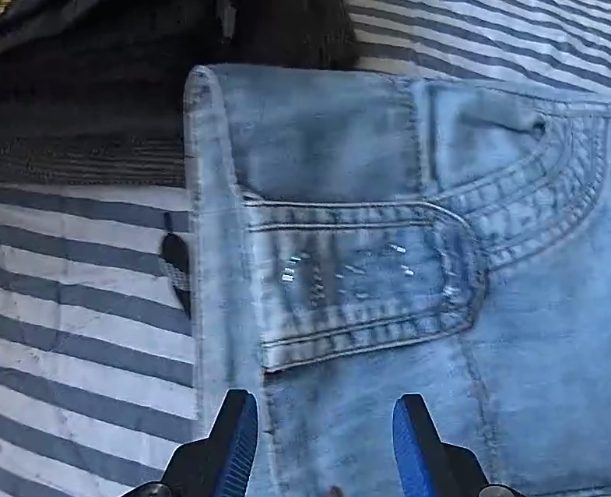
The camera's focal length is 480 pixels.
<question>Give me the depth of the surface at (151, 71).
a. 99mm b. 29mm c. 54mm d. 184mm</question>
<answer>d.</answer>
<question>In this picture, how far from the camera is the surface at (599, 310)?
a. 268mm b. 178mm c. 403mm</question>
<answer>b.</answer>
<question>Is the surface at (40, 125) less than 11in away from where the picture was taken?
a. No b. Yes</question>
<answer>b.</answer>
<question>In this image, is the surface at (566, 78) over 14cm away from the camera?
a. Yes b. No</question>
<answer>a.</answer>
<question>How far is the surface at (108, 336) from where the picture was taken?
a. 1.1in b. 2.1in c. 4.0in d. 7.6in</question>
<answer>d.</answer>
